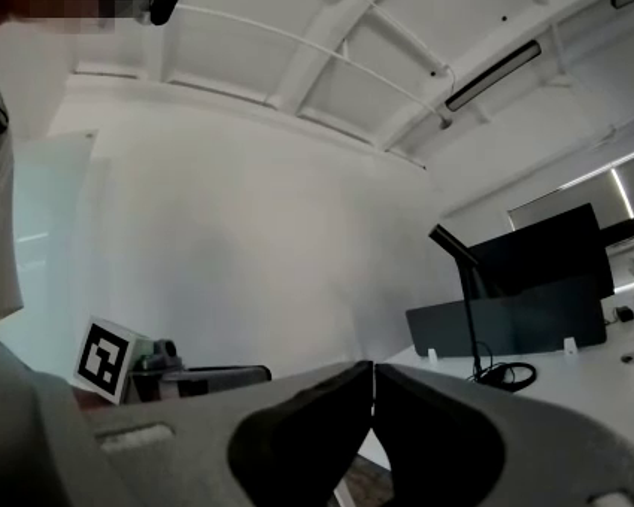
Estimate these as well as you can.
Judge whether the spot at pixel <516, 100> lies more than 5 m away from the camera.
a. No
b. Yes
a. No
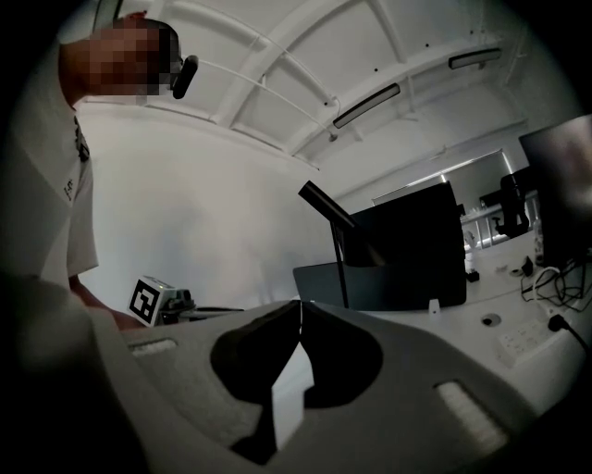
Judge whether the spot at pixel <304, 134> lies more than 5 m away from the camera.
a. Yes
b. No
b. No
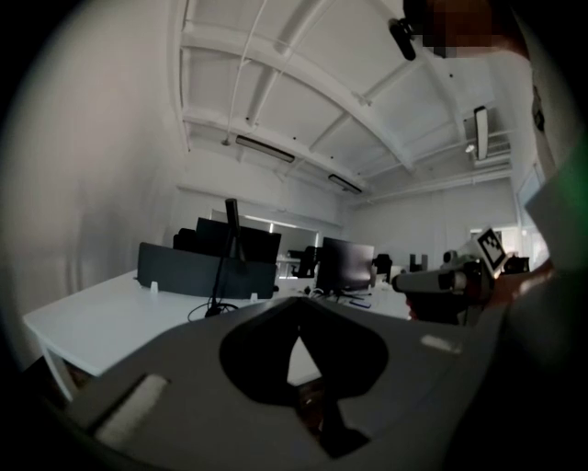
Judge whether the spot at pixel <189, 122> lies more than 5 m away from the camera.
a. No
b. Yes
a. No
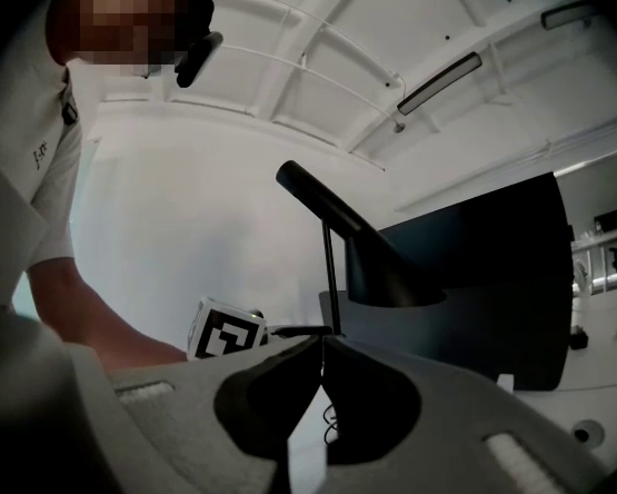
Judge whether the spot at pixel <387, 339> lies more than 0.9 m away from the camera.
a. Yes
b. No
b. No
